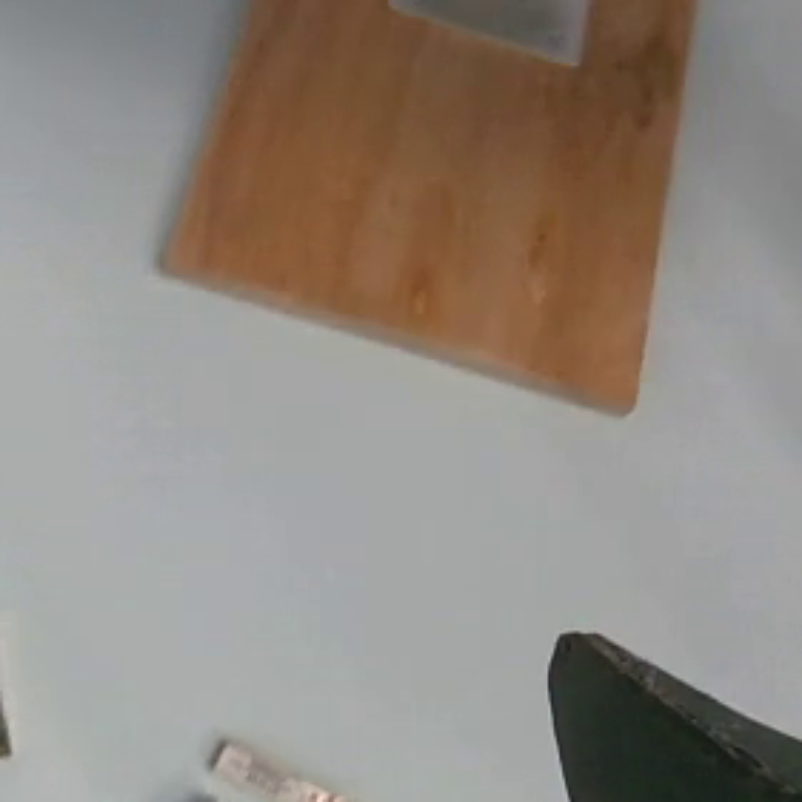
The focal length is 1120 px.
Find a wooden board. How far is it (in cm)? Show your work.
Pixel: (446, 192)
Edges: (235, 58), (675, 125)
Size in pixels = √((675 - 235)² + (125 - 58)²) = 445 px
Actual size ≈ 22.1 cm
Depth = focal length × actual size / size in pixels = 1120 × 22.1 / 445 = 55.6 cm
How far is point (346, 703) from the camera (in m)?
0.449
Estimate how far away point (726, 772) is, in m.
0.098
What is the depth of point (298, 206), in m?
0.501
